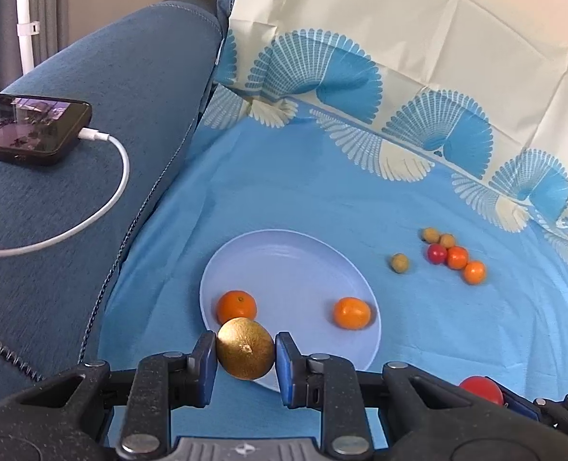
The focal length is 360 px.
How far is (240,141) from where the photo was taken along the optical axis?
0.532 meters

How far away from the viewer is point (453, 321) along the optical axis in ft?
1.425

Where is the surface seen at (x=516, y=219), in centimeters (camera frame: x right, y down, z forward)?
(51.6, -3.2, 66.8)

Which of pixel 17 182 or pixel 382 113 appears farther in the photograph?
pixel 382 113

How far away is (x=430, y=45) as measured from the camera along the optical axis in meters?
0.570

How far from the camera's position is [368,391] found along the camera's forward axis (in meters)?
0.092

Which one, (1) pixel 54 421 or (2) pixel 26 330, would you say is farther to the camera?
(2) pixel 26 330

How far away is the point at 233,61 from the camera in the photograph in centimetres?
57.9

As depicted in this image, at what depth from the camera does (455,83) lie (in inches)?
23.91

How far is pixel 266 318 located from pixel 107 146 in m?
0.221

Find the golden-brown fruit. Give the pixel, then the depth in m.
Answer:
(247, 354), 0.122 m

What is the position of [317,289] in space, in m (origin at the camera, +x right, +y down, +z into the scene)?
(0.037, 0.066, 0.392)

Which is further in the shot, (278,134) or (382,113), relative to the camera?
(382,113)

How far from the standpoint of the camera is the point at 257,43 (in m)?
0.559

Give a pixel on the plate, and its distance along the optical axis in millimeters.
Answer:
(286, 264), 401 millimeters

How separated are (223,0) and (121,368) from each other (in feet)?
2.074

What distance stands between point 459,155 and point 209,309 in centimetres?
62.8

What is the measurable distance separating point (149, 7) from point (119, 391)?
25.71 inches

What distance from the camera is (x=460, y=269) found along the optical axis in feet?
1.653
